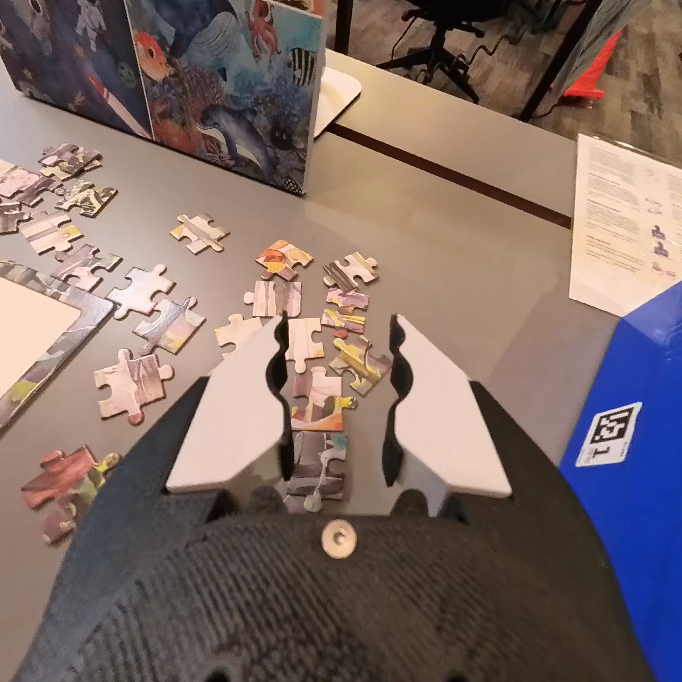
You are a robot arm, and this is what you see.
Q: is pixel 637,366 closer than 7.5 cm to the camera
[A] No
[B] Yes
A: [A]
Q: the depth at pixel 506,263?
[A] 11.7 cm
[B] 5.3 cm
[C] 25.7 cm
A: [C]
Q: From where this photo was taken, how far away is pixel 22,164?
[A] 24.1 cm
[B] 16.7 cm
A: [A]
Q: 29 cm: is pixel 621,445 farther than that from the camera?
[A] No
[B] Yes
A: [A]
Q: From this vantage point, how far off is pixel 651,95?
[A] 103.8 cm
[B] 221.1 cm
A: [B]
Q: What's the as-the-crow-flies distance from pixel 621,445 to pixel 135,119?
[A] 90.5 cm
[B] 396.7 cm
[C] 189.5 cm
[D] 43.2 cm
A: [D]
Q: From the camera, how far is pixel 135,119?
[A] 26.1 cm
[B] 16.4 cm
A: [A]
